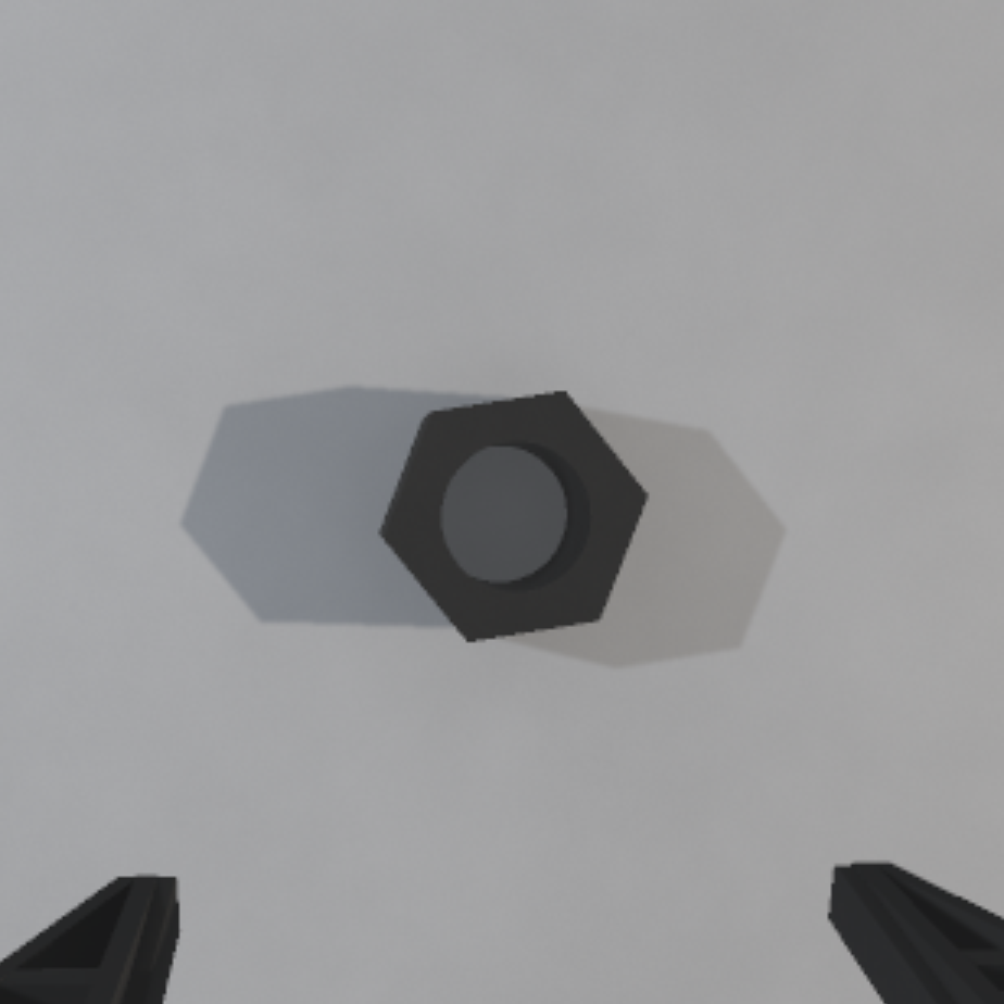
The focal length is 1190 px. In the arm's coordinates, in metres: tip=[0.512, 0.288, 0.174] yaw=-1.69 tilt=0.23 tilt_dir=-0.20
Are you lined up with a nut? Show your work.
Nut: at (581, 542)
Going straight down, the gripper lands at: (422, 698)
Offset right in the image ≈ 0.026 m
Offset up in the image ≈ 0.028 m
Image right, in the arm's axes = (cos(yaw), sin(yaw)) = (cos(-1.69), sin(-1.69)) = (-0.119, -0.993)
Image up, in the arm's axes = (-sin(yaw), cos(yaw)) = (0.993, -0.119)
Move = offset right * image right + offset up * image up = 0.026 * (-0.119, -0.993) + 0.028 * (0.993, -0.119) = (0.025, -0.029) m
New position = tip + move = (0.512, 0.288) + (0.025, -0.029) = (0.537, 0.259) m
Length of the move = sqrt(0.025^2 + (-0.029)^2) = 0.038 m
Lined up (within 0.02 m)? 0.038 >= 0.02, so no
